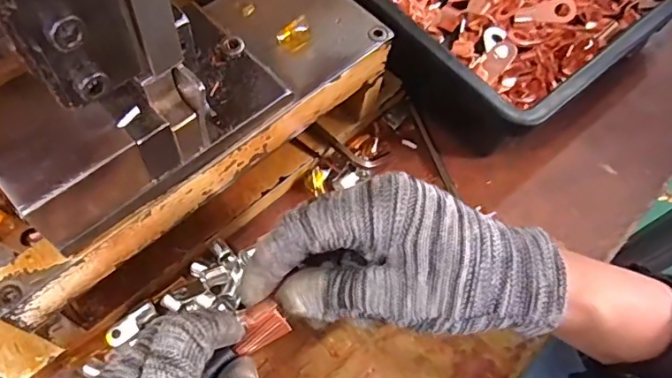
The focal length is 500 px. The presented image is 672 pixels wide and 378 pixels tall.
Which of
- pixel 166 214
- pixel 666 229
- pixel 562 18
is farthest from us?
pixel 666 229

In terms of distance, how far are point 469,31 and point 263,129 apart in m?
0.224

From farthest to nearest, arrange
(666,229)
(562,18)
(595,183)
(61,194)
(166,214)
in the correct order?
(666,229), (562,18), (595,183), (166,214), (61,194)

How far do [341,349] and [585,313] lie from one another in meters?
0.129

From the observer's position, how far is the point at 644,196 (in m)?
0.354

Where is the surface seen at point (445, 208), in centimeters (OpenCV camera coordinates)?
(4.4, 0.9, 20.8)

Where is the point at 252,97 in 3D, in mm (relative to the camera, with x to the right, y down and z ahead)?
(-41, -44, 245)

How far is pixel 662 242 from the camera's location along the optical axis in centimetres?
48.5

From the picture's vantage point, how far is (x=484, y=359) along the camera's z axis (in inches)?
11.39

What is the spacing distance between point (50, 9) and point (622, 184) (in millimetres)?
354

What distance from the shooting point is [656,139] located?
383 mm

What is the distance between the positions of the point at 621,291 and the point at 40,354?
0.284 m

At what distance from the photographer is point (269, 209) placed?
0.322 metres

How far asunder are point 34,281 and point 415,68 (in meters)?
0.255

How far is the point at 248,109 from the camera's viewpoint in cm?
24.2

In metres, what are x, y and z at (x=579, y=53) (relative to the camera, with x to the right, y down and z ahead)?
(0.171, -0.095, 0.382)

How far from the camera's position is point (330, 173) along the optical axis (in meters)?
0.328

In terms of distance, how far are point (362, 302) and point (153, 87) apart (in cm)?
12.5

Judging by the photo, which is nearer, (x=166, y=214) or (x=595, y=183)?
(x=166, y=214)

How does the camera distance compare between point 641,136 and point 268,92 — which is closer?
point 268,92

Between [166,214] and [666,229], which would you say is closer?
[166,214]

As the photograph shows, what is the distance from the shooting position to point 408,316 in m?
0.207

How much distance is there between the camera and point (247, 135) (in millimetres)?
247
